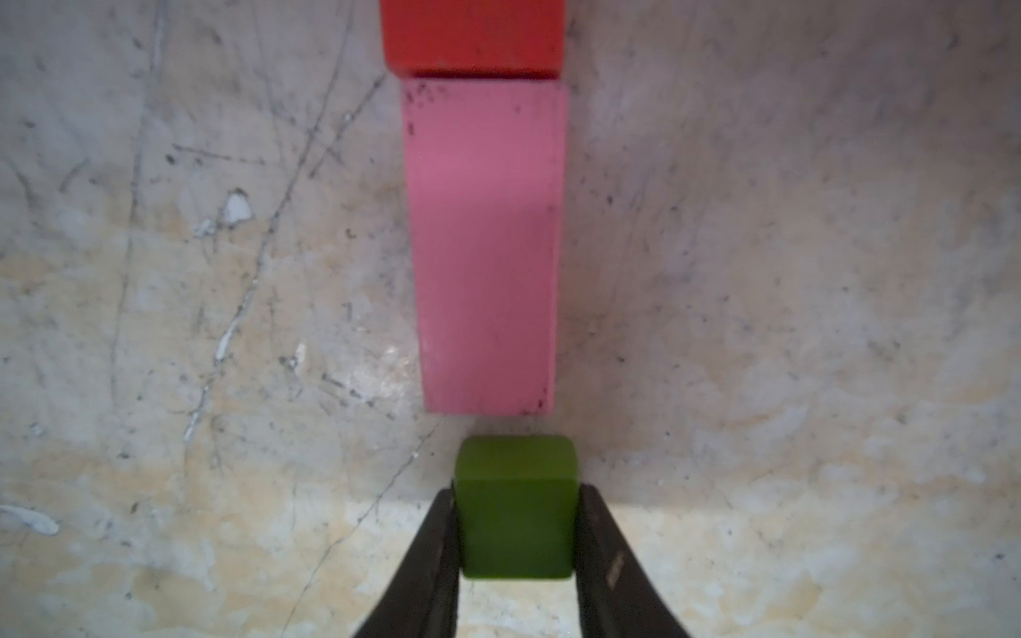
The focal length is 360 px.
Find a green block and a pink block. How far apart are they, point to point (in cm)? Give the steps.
Green block: pixel (516, 475), depth ≈ 8.5 cm
Pink block: pixel (505, 330), depth ≈ 7.4 cm
Difference in the image plane ≈ 3.2 cm
Depth difference = 8.5 - 7.4 = 1.1 cm
Straight-line distance = sqrt(difference in the image plane^2 + depth difference^2) = sqrt(3.2^2 + 1.1^2) = 3.4 cm
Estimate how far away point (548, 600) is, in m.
0.12
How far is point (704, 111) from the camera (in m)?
0.07
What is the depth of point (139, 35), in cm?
7.3
